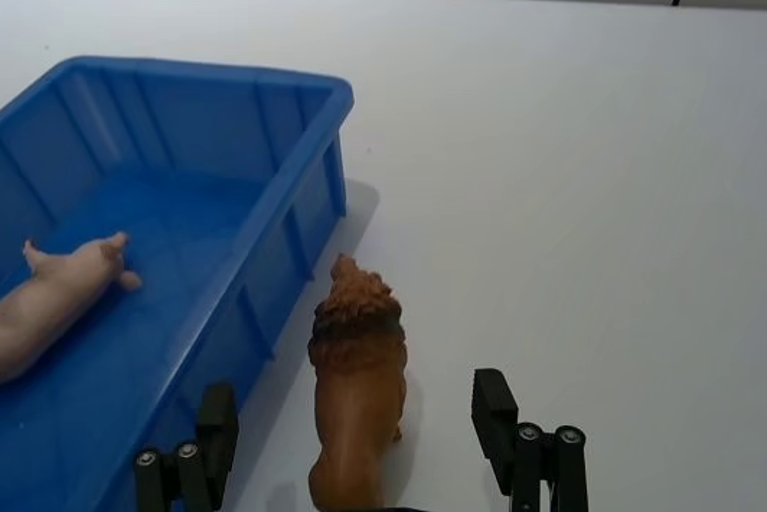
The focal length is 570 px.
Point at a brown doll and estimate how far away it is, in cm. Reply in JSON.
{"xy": [358, 397], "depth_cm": 18.0}
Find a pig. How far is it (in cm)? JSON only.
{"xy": [30, 303], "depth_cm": 25.0}
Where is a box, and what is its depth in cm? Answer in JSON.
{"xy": [313, 162], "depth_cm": 23.8}
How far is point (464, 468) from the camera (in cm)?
21.4
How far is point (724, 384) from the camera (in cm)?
22.3
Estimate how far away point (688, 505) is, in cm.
19.6
